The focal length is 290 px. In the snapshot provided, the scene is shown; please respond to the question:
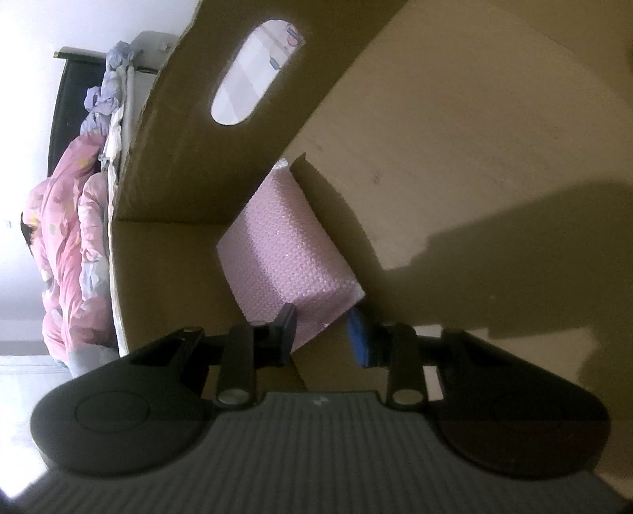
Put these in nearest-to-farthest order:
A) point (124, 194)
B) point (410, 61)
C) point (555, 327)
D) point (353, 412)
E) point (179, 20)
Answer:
point (353, 412), point (555, 327), point (410, 61), point (124, 194), point (179, 20)

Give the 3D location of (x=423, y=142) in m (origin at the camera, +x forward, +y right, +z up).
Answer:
(0.112, 0.042, 0.041)

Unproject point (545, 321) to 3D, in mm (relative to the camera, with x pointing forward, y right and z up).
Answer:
(79, 79, -28)

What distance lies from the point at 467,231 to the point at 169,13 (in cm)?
175.3

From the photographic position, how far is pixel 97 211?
0.735 meters

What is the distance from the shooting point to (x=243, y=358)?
72 millimetres

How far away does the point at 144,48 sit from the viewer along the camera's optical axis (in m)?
1.137

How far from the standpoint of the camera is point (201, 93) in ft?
0.365

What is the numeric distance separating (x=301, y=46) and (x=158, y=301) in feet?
0.492

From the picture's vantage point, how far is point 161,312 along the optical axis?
0.460 feet

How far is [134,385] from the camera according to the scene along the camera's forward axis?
2.07 inches

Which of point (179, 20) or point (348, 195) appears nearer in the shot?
point (348, 195)

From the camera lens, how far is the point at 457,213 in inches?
4.09

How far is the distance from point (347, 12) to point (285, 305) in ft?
0.442

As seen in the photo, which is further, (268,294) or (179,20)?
(179,20)

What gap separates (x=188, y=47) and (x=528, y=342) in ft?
0.562

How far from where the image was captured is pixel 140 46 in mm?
1110

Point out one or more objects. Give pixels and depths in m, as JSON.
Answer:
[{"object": "box wall", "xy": [455, 158], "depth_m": 0.103}, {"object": "pink bubble-wrap pack", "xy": [289, 253], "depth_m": 0.127}]
